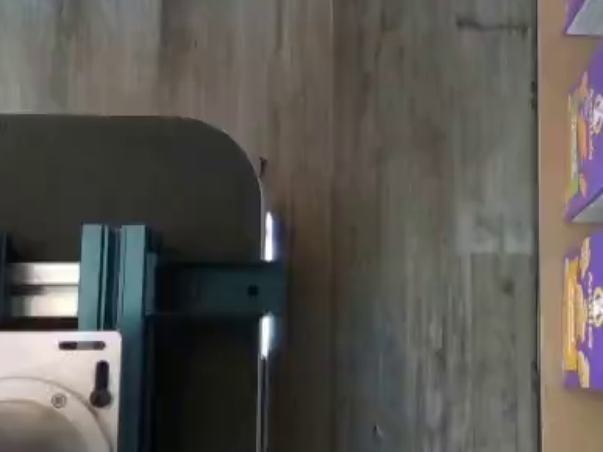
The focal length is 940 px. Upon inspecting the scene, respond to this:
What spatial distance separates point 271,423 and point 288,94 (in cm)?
36.2

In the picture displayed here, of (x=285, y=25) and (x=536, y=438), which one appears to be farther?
(x=285, y=25)

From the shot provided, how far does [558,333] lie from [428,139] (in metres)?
0.26

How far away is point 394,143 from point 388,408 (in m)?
0.29

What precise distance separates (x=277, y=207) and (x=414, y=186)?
0.15 meters

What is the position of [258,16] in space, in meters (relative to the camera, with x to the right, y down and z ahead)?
(-0.048, -0.237, 1.080)

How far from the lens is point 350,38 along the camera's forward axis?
1065 millimetres

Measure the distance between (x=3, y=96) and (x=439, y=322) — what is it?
0.55m

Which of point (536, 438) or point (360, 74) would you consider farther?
point (360, 74)

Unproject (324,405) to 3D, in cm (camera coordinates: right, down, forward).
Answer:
(2.4, 19.3, 101.3)

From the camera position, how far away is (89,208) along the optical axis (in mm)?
657

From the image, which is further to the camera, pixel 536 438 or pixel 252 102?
pixel 252 102

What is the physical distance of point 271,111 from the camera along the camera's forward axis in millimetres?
1063

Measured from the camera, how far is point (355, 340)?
40.15 inches

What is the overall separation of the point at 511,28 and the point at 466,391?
40.7cm

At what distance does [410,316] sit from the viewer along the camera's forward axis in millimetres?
1017

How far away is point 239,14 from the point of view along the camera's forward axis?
1082mm

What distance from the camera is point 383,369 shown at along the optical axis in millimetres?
1012

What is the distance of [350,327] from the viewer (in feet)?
3.35

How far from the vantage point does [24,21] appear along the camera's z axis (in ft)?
3.62

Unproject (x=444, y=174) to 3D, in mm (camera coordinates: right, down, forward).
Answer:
(158, -57, 1033)
